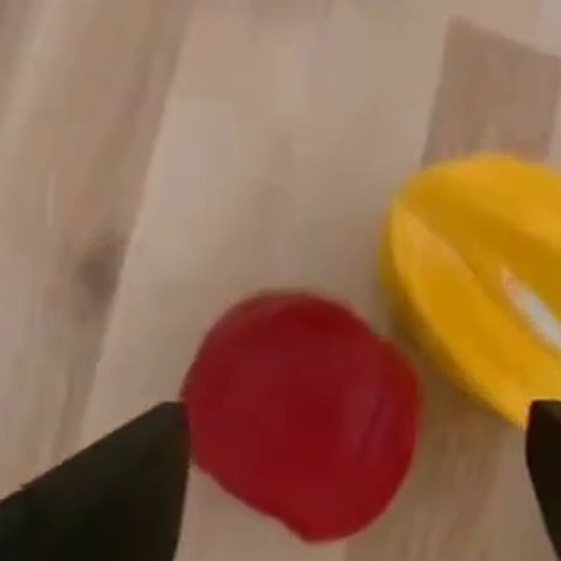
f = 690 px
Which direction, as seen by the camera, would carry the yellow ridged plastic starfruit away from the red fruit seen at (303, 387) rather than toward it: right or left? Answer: Right.
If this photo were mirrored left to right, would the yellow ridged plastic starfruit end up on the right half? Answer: No.
